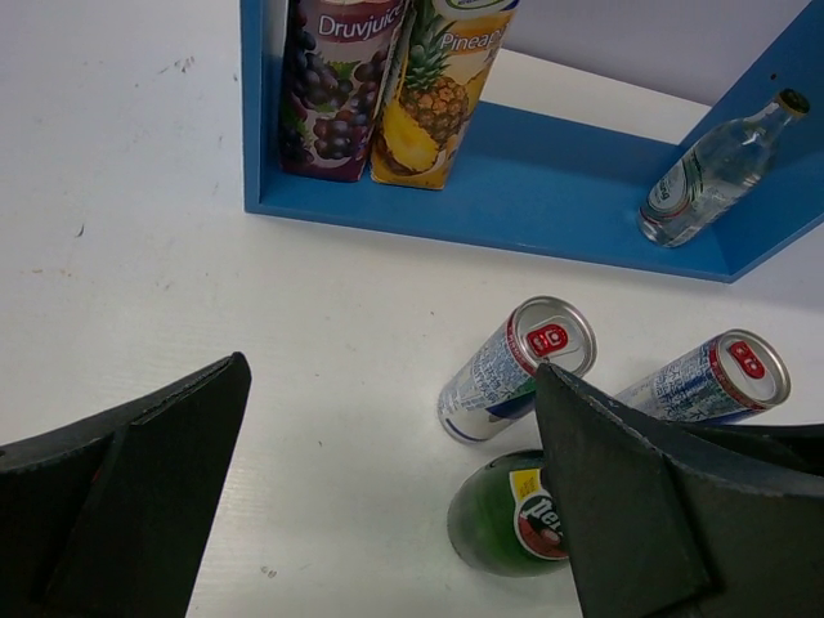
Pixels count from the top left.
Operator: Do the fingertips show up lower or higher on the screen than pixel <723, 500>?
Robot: higher
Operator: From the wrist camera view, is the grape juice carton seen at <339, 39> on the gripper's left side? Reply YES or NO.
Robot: YES
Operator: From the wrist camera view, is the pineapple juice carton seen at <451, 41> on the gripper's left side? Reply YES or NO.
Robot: NO
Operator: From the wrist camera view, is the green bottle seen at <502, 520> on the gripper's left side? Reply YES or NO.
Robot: NO
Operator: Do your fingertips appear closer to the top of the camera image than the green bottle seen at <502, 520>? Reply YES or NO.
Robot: YES
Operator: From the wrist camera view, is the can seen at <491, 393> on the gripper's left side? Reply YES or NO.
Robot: NO
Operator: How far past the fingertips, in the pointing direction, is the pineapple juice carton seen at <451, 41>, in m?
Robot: 0.276 metres
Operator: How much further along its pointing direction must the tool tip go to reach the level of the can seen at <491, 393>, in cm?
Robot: 7.7 centimetres
